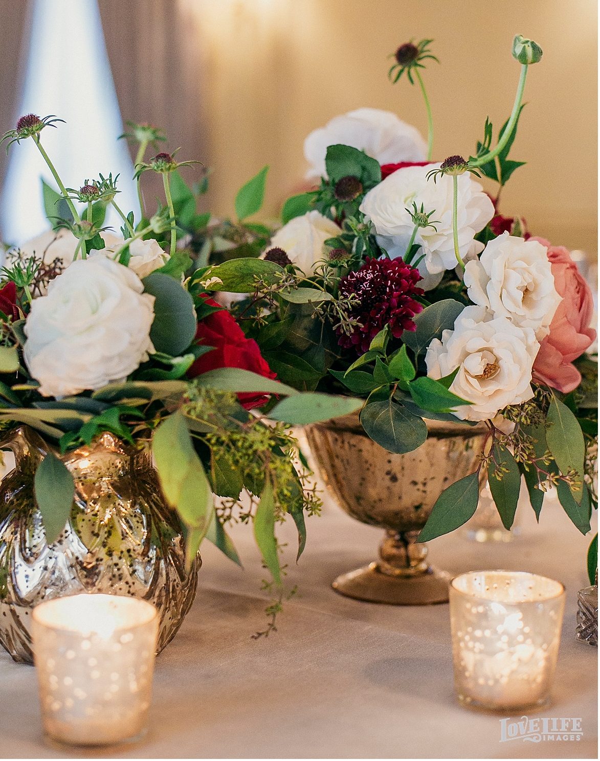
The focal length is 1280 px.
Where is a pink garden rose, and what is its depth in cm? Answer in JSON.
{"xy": [565, 324], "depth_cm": 81.8}
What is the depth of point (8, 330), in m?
0.703
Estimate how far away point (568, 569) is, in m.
0.957
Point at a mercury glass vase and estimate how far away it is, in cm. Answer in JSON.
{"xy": [394, 501], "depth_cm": 88.7}
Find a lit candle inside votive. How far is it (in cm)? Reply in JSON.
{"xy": [95, 666], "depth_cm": 64.6}
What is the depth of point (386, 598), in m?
0.894
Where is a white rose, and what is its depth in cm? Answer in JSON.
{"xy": [87, 328], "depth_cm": 66.1}
